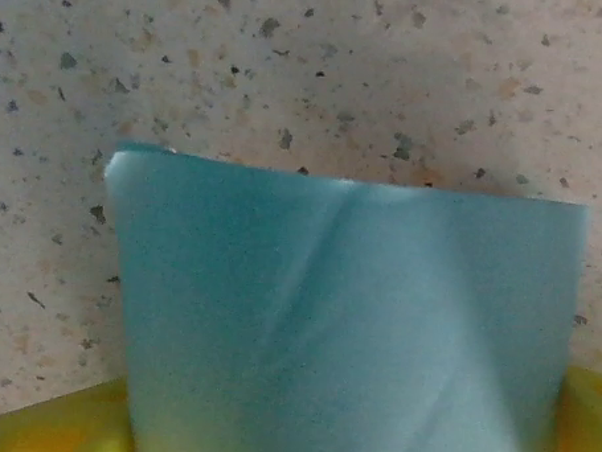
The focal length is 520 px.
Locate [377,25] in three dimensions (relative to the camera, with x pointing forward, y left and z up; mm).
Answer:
(81, -12, 32)

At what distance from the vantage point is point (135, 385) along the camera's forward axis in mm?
76

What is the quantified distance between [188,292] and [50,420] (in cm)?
3.0

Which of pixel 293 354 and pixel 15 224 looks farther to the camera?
pixel 15 224

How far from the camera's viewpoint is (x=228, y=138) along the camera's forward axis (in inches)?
3.47

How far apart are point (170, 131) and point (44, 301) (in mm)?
40

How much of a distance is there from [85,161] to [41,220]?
14 millimetres

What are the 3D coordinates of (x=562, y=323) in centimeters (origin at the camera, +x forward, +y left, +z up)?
(8.2, -4.3, -1.6)

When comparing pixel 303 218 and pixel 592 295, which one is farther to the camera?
pixel 592 295

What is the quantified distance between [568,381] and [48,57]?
101mm

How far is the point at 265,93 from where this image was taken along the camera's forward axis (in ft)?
0.282

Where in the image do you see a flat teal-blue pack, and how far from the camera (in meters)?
(348, 317), 0.062 meters

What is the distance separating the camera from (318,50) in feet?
0.273

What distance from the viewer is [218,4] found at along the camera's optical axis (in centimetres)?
8.4

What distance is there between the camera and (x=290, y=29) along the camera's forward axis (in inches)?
3.27

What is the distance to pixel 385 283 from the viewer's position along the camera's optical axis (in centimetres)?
6.2

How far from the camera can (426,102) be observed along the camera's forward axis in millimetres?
83

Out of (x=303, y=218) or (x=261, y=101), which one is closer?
(x=303, y=218)
